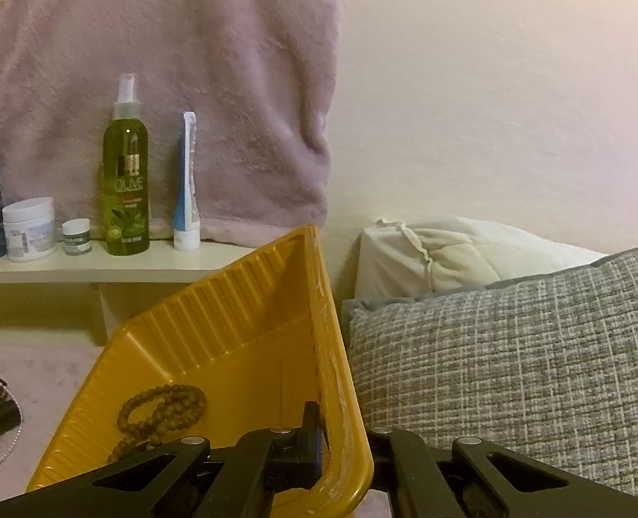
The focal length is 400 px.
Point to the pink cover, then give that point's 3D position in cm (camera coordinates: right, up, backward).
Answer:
(60,363), at (-27.0, -9.8, -34.5)

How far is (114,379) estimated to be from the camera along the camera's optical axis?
0.26 metres

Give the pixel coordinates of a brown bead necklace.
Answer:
(162,412)

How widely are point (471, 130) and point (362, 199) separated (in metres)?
0.17

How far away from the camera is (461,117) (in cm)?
46.5

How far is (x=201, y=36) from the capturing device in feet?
1.17

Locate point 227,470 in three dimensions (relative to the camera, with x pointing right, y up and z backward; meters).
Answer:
(-0.019, -0.042, -0.073)

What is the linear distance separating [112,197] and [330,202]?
9.81 inches

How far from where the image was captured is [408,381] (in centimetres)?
29.4

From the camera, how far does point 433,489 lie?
6.3 centimetres

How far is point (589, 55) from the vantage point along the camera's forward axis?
17.37 inches

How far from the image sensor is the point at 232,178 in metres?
0.41

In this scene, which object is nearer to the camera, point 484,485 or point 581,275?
point 484,485

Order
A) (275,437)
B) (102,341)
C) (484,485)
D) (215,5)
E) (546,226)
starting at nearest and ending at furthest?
1. (484,485)
2. (275,437)
3. (215,5)
4. (102,341)
5. (546,226)

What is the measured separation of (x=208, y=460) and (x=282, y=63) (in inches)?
15.21

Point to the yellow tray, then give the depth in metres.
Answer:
[232, 320], 0.324 metres

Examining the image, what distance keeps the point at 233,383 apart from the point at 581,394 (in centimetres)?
23.8

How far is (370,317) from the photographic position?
380 mm

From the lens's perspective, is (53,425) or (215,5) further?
(215,5)

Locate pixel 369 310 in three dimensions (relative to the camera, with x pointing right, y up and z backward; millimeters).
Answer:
(51, -51, -400)
